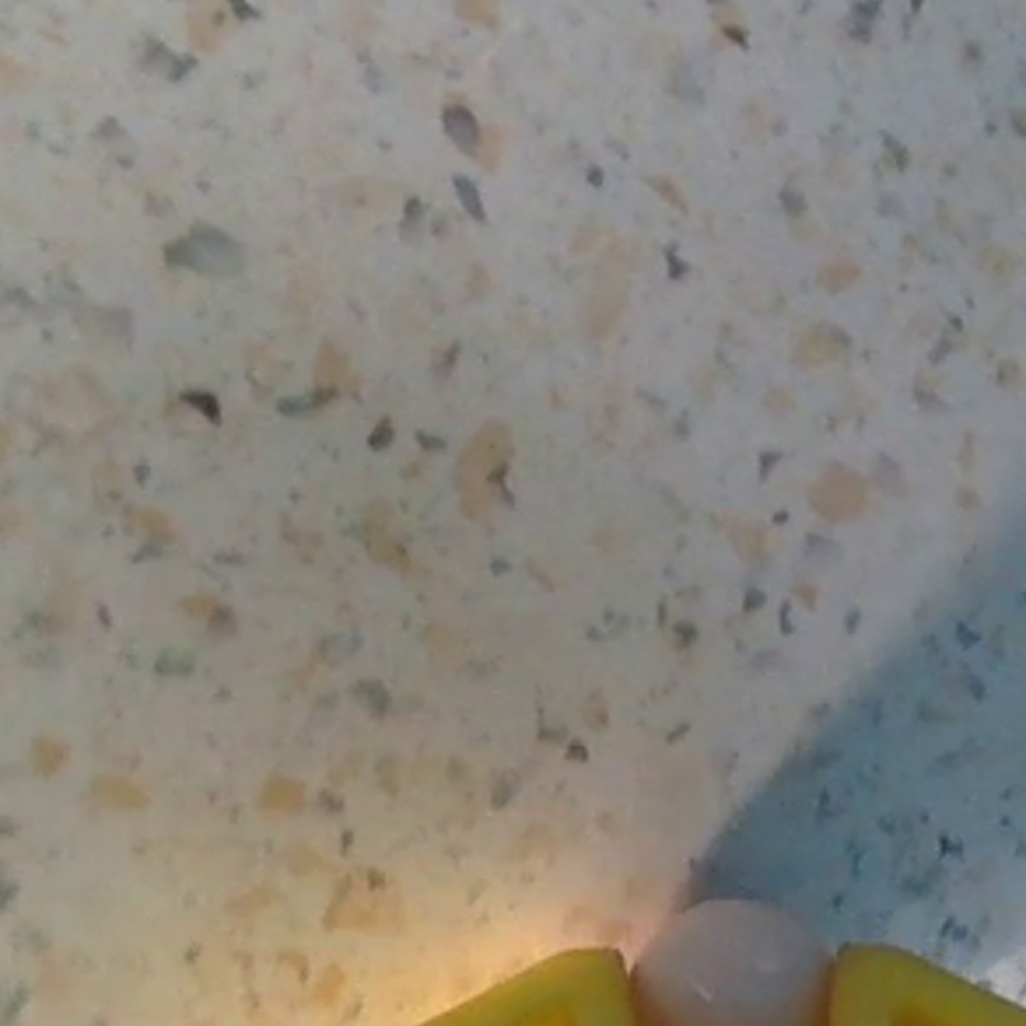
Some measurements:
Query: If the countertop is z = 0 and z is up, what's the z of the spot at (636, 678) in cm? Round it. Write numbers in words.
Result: zero centimetres
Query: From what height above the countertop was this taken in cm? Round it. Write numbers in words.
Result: eight centimetres
